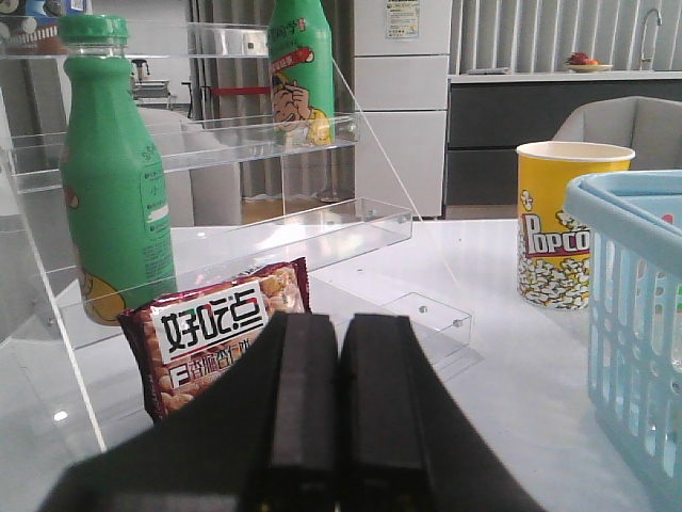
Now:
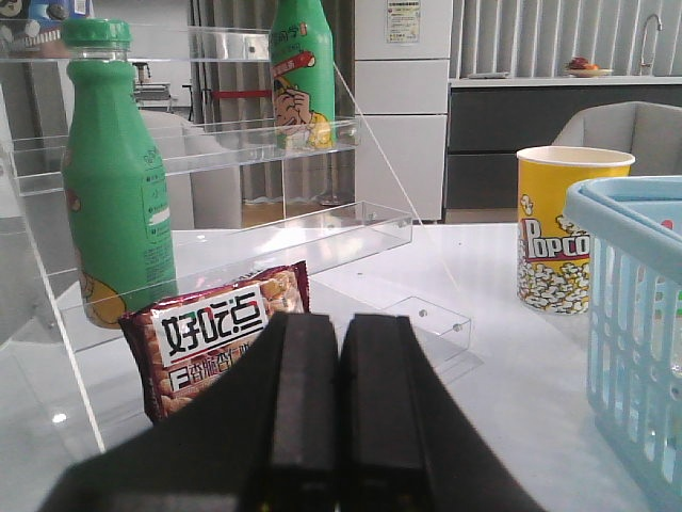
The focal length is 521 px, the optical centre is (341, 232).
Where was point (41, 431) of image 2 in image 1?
[42, 429]
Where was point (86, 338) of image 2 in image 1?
[86, 335]
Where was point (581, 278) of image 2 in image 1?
[581, 274]
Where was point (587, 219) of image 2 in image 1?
[587, 214]
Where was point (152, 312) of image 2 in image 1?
[152, 308]
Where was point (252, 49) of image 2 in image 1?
[250, 45]
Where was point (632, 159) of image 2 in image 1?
[632, 154]
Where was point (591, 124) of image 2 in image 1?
[592, 119]
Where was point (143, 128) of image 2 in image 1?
[141, 125]
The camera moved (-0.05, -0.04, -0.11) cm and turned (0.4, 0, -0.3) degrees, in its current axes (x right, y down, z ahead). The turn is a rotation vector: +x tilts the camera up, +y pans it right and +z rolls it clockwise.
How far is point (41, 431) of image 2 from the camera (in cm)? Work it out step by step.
In image 1: (42, 429)
Lens distortion: small
Without the rotation = (42, 429) rotated by (-0.4, 0, 0.3) degrees = (40, 432)
Parallax in x = 40 - 41 = -1 px, too small to triangulate
Depth ~ 42.2 cm
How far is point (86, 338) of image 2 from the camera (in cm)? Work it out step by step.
In image 1: (86, 335)
Lens distortion: small
Without the rotation = (86, 335) rotated by (-0.4, 0, 0.3) degrees = (85, 337)
Parallax in x = 85 - 86 = -1 px, too small to triangulate
Depth ~ 35.6 cm
